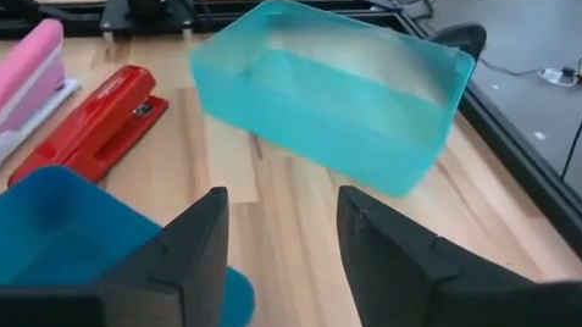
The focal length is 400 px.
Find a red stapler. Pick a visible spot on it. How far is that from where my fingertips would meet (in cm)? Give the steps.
Where the fingertips would meet: pixel (287, 202), depth ≈ 10.9 cm
Red stapler: pixel (107, 125), depth ≈ 35.4 cm
Ahead = object depth - fingertip depth = 35.4 - 10.9 = 24.5 cm
Right of the fingertips ≈ -13.7 cm
Down from the fingertips ≈ -2.7 cm
Distance = √(ahead² + right² + down²) = √(24.5² + (-13.7)² + (-2.7)²) = 28.2 cm
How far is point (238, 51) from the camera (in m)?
0.477
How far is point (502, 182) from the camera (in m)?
0.374
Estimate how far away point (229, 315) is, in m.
0.226
